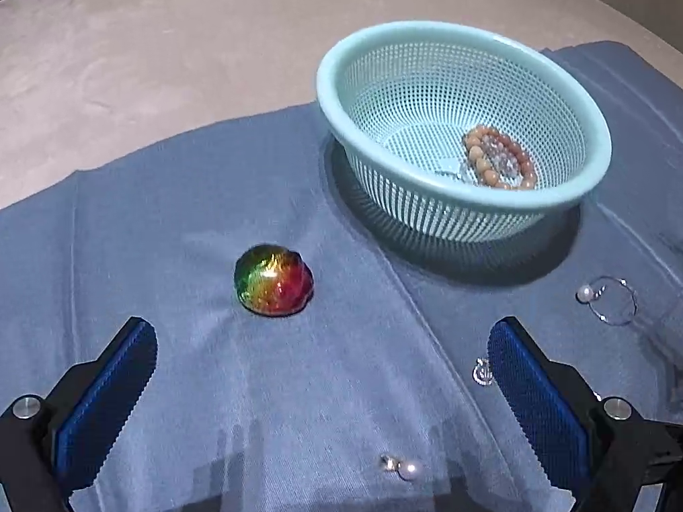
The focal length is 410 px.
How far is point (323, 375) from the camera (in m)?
0.21
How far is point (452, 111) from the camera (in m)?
0.35
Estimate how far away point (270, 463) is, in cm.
17.7
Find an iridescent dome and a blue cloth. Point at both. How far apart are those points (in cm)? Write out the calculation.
Iridescent dome: at (273, 281), depth ≈ 22.8 cm
Blue cloth: at (66, 306), depth ≈ 23.1 cm
Offset in the image plane ≈ 14.3 cm
Depth offset = 23.1 - 22.8 = 0.3 cm
Distance = √(offset in the image plane² + depth offset²) = √(14.3² + 0.3²) = 14.3 cm
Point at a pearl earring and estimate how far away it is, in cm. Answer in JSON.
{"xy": [403, 467], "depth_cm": 17.4}
